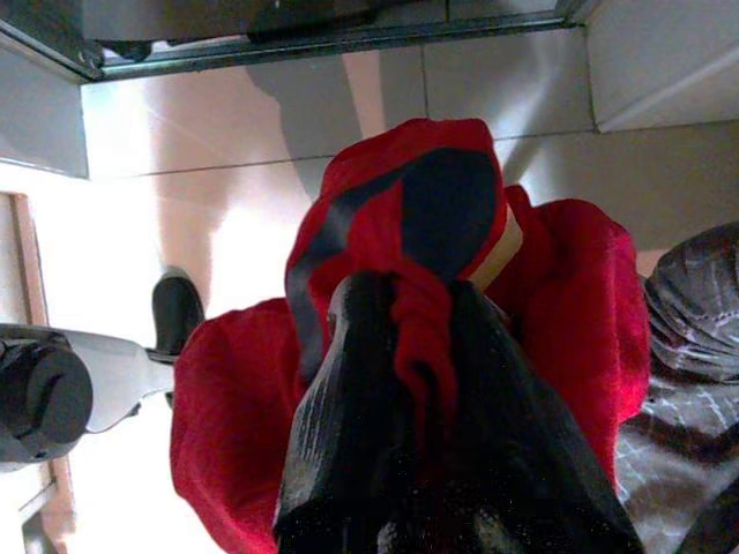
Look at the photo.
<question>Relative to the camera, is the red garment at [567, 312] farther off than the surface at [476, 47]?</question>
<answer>No.</answer>
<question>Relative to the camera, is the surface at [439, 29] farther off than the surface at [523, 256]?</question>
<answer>Yes.</answer>
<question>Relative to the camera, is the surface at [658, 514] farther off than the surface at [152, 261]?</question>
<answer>No.</answer>
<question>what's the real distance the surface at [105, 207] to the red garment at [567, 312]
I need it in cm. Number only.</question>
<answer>69.8</answer>
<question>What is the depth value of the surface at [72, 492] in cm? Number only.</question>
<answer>70.4</answer>
